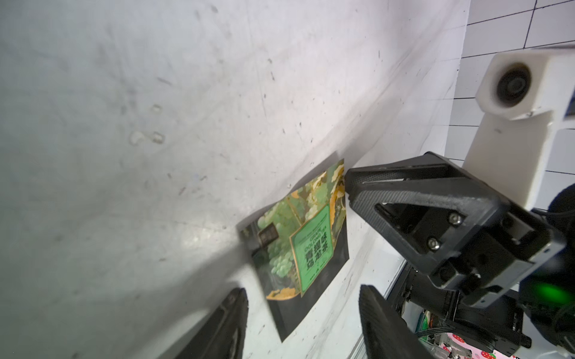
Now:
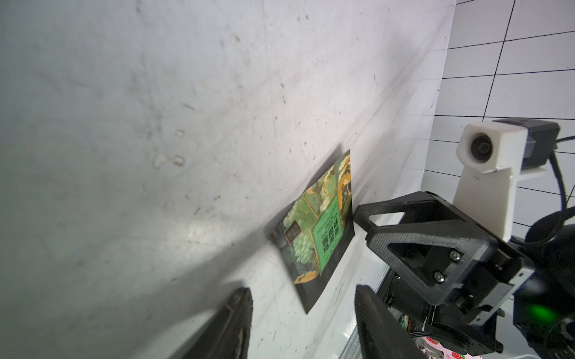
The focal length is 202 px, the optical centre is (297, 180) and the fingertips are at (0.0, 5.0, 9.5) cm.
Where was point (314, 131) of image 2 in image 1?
[310, 111]
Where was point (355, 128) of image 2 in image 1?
[358, 110]
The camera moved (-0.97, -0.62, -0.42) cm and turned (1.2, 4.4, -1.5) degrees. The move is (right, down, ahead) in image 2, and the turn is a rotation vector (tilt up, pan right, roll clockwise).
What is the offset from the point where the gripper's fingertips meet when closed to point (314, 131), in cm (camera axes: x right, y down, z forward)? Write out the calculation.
Match in image 1: (310, 111)
Lens distortion: small
With the camera's turn undone = (310, 111) rotated by (-1.2, -4.4, 1.5) degrees = (296, 116)
Disparity in x = 296 − 314 = -18 px
Pixels from centre = 296 − 297 = -1 px
Depth = (focal length × move right − pixels from centre × move ahead) / disparity = (202 × (-0.97) − (-1) × (-0.42)) / (-18) = (-195.94 − 0.42) / (-18) = -196.36 / (-18) = 10.9 cm
Right of the camera = (x − centre x) × depth / focal length = (314 − 297) × 10.9 / 202 = 0.9 cm
Down from the camera = (y − centre y) × depth / focal length = (131 − 180) × 10.9 / 202 = -2.6 cm
Offset = (right, down, depth) − fingertips = (0.9, -2.6, 10.9) − (0.0, 5.0, 9.5) = (0.9, -7.6, 1.4) cm
Between the fingers? no
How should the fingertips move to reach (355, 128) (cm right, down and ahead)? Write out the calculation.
Match in image 1: (358, 110)
Lens distortion: small
With the camera's turn undone = (358, 110) rotated by (-1.2, -4.4, 1.5) degrees = (343, 117)
Disparity in x = 343 − 355 = -12 px
Pixels from centre = 343 − 297 = 46 px
Depth = (focal length × move right − pixels from centre × move ahead) / disparity = (202 × (-0.97) − 46 × (-0.42)) / (-12) = (-195.94 − (-19.32)) / (-12) = -176.62 / (-12) = 14.7 cm
Right of the camera ≈ 4.3 cm
Down from the camera ≈ -3.6 cm
Offset = (right, down, depth) − fingertips = (4.3, -3.6, 14.7) − (0.0, 5.0, 9.5) = (4.3, -8.6, 5.2) cm
Between the fingers? no
